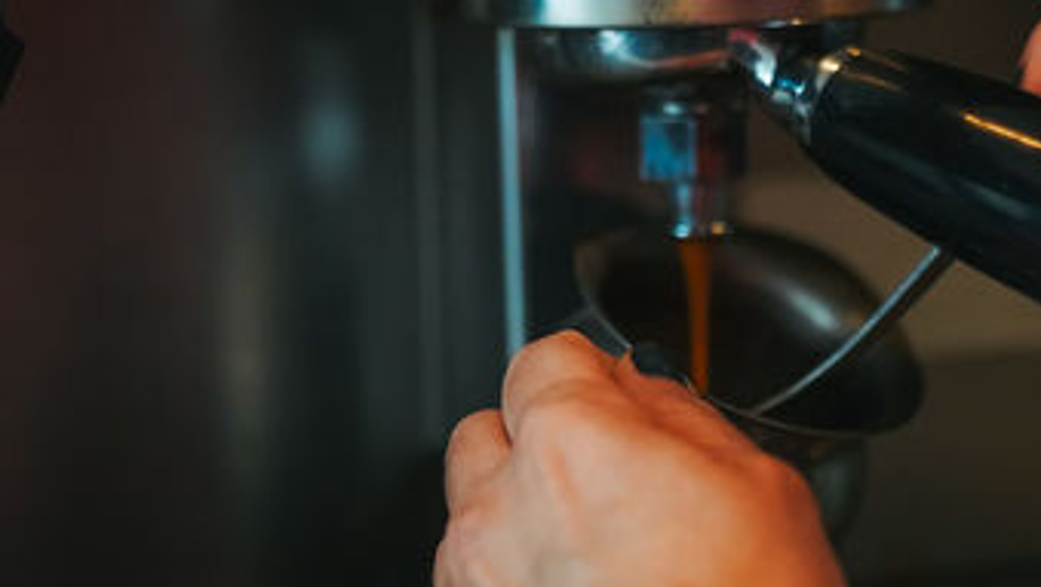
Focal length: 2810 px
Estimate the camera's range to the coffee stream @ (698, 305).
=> 62.2 cm.
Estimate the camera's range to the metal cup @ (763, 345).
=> 63.0 cm.
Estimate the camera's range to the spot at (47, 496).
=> 62.4 cm.
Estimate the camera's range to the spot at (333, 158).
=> 63.8 cm.
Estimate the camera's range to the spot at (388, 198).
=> 64.7 cm.
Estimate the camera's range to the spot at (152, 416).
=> 63.1 cm.
